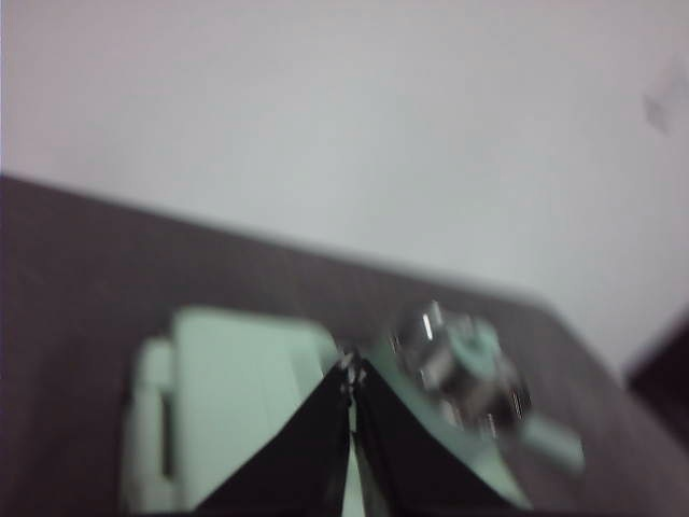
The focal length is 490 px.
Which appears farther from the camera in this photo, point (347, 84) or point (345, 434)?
point (347, 84)

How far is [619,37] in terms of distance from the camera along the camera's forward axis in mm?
786

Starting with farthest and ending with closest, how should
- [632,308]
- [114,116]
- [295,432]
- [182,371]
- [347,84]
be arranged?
[632,308] > [347,84] > [114,116] > [182,371] > [295,432]

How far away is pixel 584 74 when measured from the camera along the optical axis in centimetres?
80.9

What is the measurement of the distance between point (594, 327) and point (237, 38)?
116.8 centimetres

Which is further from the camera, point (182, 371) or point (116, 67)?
point (116, 67)

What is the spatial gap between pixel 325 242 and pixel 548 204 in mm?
457

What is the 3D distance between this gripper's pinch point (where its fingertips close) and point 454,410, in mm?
321

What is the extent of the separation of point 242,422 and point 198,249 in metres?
0.37

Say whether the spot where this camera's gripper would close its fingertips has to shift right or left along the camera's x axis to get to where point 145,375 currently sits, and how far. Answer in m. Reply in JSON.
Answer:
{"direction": "left", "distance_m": 0.165}

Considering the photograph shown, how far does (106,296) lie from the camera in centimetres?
53.8

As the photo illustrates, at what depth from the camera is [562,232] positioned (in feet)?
3.41

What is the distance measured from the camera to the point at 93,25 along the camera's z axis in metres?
0.56

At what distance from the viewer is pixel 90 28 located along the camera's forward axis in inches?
22.12

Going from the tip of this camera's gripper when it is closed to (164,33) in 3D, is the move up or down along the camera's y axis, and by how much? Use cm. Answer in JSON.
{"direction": "up", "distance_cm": 29.9}

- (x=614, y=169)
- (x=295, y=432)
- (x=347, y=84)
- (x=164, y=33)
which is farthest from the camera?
(x=614, y=169)

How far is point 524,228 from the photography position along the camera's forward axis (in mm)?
999

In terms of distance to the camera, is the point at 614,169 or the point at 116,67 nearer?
the point at 116,67

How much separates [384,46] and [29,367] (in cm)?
56.8

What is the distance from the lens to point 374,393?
0.10m

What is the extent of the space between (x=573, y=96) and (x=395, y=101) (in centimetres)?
32.4

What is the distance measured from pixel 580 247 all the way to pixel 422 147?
0.51 m

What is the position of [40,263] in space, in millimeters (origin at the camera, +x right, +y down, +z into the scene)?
(-339, 5, 533)

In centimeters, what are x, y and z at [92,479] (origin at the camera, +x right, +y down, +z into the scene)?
(-20.2, 17.2, 38.0)

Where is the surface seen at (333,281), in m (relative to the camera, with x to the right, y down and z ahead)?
(-0.031, 0.037, 0.781)

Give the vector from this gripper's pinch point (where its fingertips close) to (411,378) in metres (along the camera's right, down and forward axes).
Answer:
(0.051, 0.076, 0.307)

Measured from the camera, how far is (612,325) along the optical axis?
1353 mm
